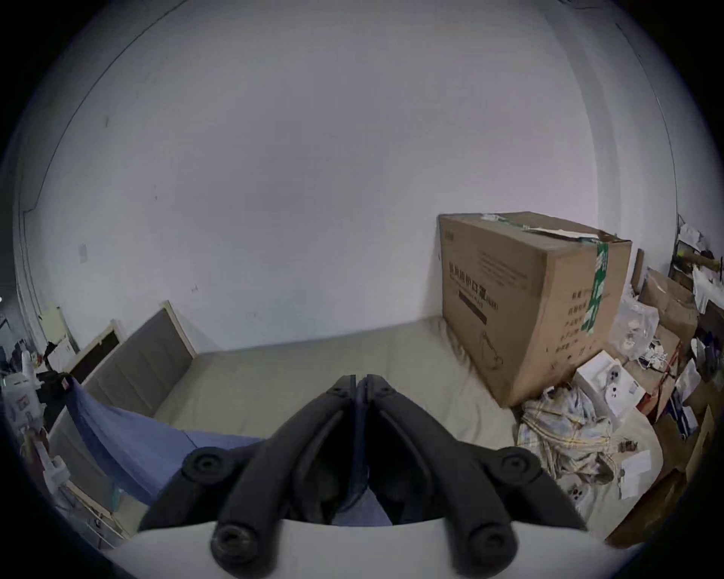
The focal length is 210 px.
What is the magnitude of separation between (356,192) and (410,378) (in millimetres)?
737

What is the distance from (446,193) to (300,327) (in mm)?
918

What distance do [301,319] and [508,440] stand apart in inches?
38.04

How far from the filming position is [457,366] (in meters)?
0.718

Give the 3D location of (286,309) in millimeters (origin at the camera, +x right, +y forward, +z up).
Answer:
(-363, 986, -95)

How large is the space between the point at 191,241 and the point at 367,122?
3.161 ft

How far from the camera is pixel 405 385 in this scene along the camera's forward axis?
69.2 cm

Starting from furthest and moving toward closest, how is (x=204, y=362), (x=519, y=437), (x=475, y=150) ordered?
(x=204, y=362) → (x=475, y=150) → (x=519, y=437)

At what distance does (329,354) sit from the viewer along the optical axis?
0.919 meters

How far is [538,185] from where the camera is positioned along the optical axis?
75.7 centimetres

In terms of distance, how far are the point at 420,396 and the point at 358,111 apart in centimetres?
106.6

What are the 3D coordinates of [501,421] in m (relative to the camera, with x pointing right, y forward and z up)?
(0.413, 0.468, -0.390)

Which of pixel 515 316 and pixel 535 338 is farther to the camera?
pixel 515 316

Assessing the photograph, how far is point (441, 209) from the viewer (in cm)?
83.4

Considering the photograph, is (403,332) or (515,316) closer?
(515,316)

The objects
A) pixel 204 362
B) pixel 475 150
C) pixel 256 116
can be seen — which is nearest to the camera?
pixel 256 116

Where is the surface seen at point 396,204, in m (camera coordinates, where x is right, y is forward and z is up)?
(0.139, 0.820, 0.349)

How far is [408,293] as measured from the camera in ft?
3.242

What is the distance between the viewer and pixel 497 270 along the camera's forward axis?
507mm

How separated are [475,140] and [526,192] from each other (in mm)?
375

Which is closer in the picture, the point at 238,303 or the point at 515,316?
the point at 515,316

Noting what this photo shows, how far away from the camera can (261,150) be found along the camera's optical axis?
0.691 m

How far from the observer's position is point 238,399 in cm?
71.1
